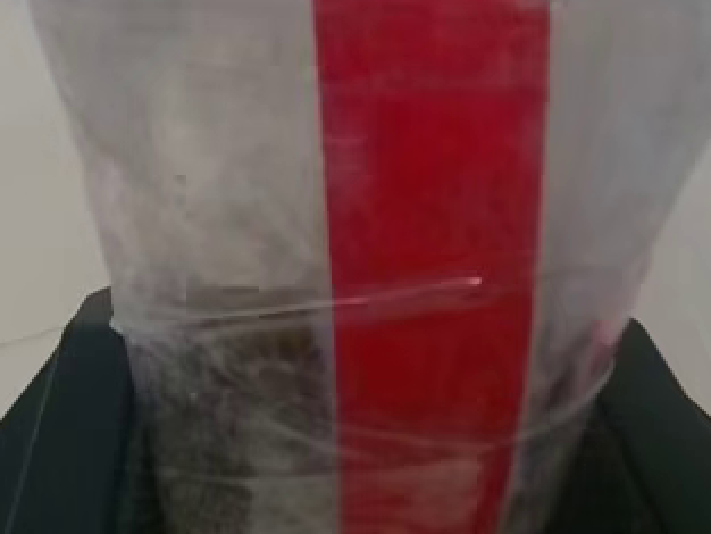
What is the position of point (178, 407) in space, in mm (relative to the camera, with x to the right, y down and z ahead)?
(-13, 10, 64)

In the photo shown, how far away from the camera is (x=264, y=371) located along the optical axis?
6.0 centimetres

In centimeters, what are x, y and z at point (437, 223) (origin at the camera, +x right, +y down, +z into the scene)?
(0.5, -0.3, 5.8)

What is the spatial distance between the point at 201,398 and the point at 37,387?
0.046ft

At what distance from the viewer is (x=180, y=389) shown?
0.063 m

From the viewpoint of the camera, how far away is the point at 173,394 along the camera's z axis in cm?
6.4

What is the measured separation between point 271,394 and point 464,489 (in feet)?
0.052

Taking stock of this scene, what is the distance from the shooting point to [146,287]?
6.1 centimetres

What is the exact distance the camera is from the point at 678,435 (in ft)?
0.221

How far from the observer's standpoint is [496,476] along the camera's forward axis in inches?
2.59

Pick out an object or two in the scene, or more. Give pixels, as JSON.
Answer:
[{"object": "bottle", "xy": [385, 189]}]

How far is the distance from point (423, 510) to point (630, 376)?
0.064 ft

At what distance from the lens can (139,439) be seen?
0.066 metres

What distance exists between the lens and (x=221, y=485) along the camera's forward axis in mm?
66
